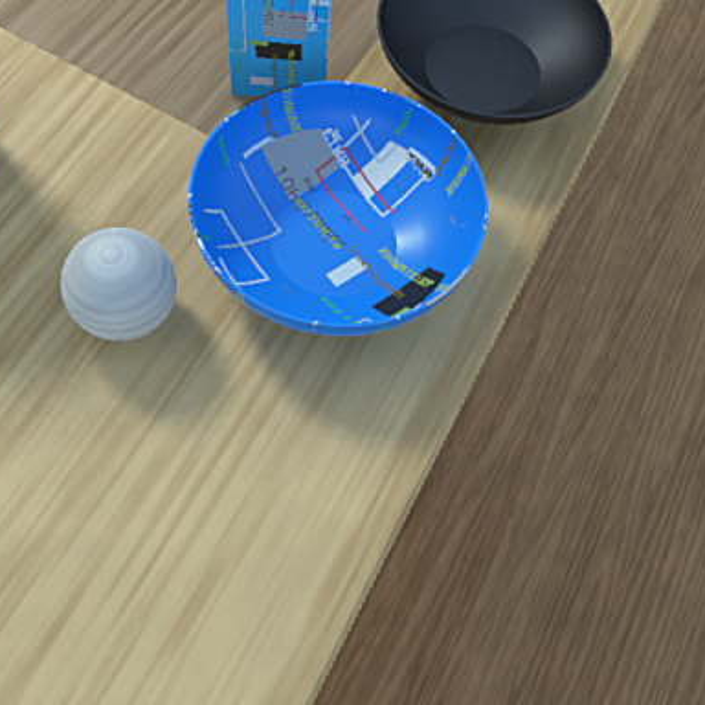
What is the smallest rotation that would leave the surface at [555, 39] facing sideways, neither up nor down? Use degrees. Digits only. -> 52
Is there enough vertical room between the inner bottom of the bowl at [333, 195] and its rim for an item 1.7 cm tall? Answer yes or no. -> yes
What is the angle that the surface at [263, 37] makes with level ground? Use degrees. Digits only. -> 90
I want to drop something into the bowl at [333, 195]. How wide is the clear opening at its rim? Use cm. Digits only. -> 11.4
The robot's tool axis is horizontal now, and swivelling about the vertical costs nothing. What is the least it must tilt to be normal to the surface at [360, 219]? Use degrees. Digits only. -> 90
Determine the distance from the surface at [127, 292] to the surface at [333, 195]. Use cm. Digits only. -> 11.0
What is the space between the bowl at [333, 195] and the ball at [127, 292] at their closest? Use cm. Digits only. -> 1.2
